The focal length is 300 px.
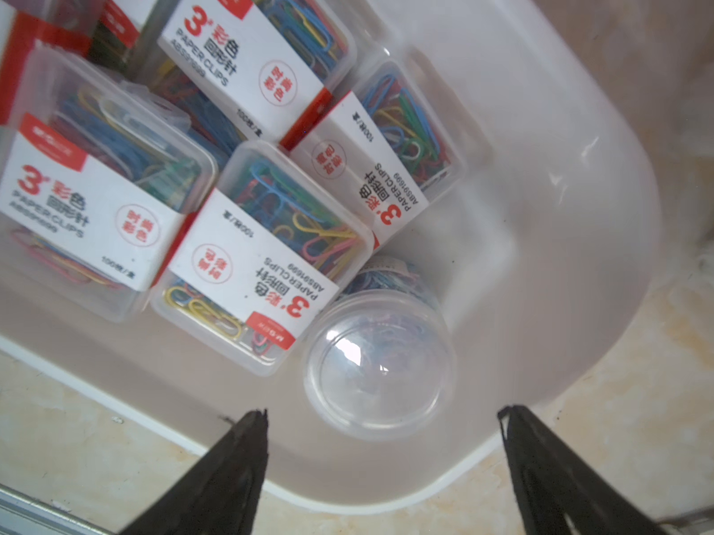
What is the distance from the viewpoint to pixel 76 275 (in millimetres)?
113

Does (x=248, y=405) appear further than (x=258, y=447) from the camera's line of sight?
Yes

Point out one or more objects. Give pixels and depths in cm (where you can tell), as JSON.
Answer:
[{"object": "paper clips", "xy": [105, 186], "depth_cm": 10.1}, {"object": "shallow white plastic storage box", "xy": [602, 232]}, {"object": "round clear tub", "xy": [379, 366]}]

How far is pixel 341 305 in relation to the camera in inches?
4.45

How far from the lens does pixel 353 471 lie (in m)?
0.140

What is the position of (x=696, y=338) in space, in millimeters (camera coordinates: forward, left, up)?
(159, -201, -39)

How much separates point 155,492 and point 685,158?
37.9cm

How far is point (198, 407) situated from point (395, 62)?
0.144m

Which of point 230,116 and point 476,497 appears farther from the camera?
point 476,497

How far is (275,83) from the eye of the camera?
0.365 feet

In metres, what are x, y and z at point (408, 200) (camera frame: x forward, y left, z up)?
(0.121, -0.022, 0.025)

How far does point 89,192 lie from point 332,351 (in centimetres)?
9.2

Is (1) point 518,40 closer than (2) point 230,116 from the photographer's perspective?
Yes

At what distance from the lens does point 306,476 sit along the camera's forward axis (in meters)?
0.131

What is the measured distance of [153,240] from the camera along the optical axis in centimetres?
10.7

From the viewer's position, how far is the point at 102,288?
11.5 centimetres

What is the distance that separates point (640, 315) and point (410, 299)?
146 mm

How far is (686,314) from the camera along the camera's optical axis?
6.11 inches
